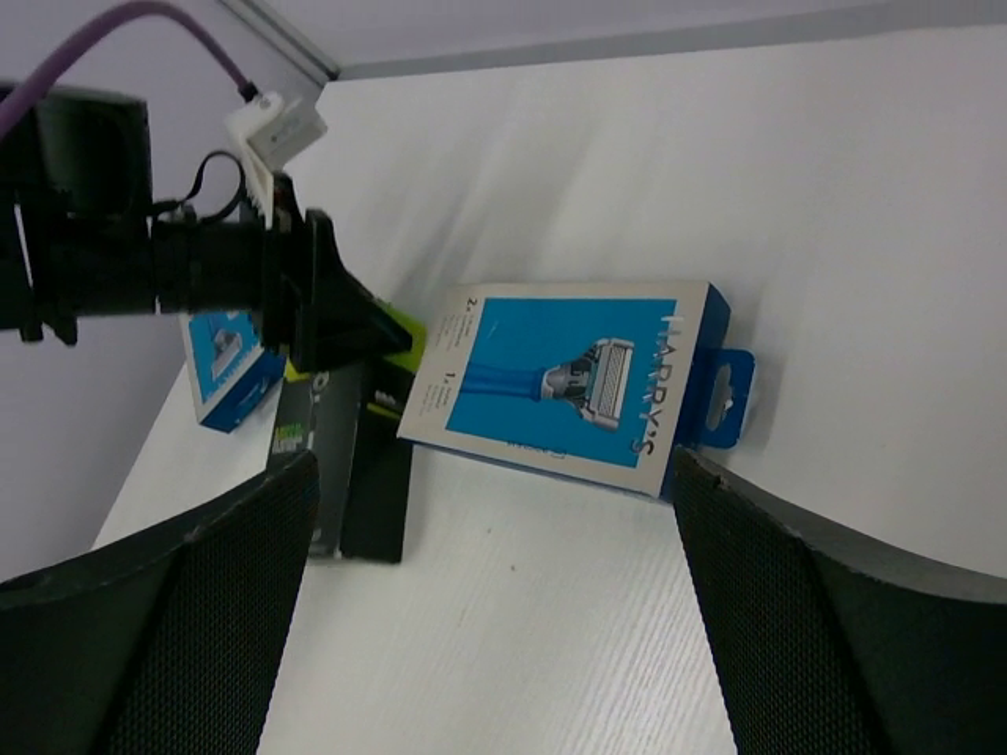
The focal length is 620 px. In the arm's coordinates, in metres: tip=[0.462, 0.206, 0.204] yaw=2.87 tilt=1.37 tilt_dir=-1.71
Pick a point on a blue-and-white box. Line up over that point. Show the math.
Blue-and-white box: pixel (578, 381)
Going straight down, the gripper lands at: (727, 569)
Error right in the picture ≈ -0.053 m
Error up in the picture ≈ 0.100 m
Picture right, in the arm's axes = (cos(yaw), sin(yaw)) = (cos(2.87), sin(2.87)) = (-0.963, 0.268)
Picture up, in the arm's axes = (-sin(yaw), cos(yaw)) = (-0.268, -0.963)
Move = error right × picture right + error up × picture up = -0.053 × (-0.963, 0.268) + 0.100 × (-0.268, -0.963) = (0.024, -0.111) m
Goal = tip + move = (0.462, 0.206) + (0.024, -0.111) = (0.486, 0.095) m
Distance to move = √(0.024² + (-0.111)²) = 0.114 m
Lined up before the move (within 0.02 m)? 0.114 ≥ 0.02, so no
